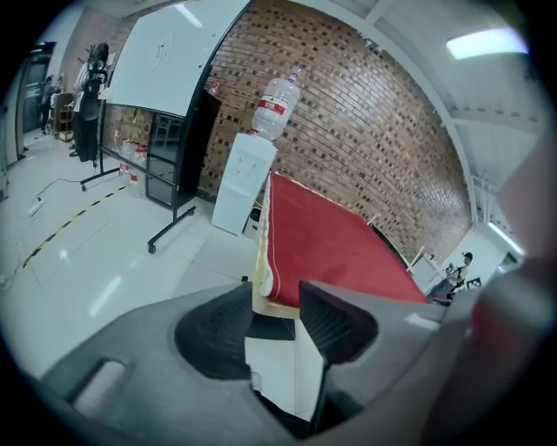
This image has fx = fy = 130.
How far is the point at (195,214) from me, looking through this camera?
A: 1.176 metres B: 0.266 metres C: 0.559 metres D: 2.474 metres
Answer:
A: 1.176 metres
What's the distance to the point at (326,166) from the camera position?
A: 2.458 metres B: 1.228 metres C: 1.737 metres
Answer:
B: 1.228 metres
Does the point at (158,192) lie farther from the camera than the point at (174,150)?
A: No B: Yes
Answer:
B: Yes
